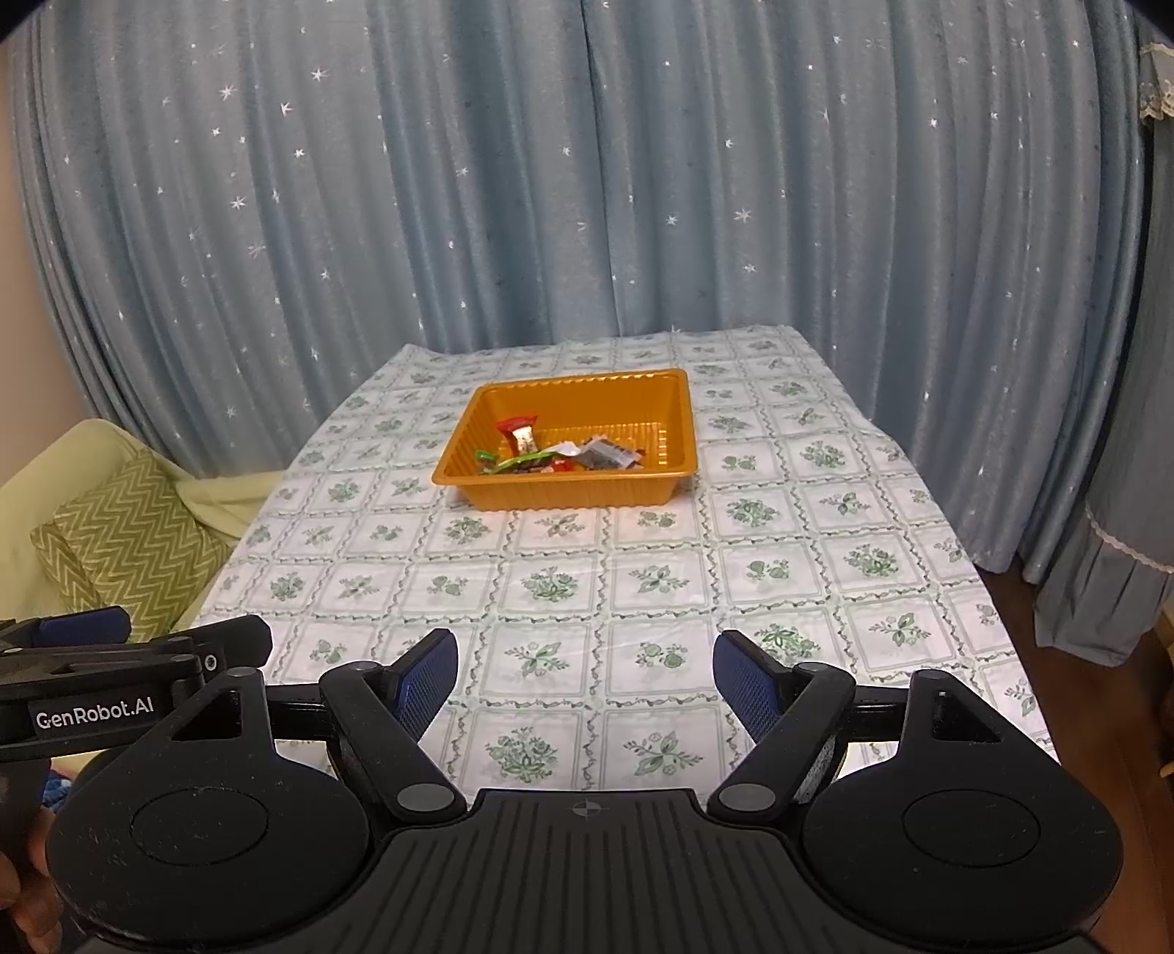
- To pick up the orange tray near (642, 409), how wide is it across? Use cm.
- 27.7 cm
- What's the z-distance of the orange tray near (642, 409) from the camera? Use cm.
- 69.9 cm
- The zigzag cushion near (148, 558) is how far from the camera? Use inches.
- 37.8 in
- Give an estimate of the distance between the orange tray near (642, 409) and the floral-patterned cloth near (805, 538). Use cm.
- 28.4 cm
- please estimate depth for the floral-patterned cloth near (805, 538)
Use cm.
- 51.1 cm
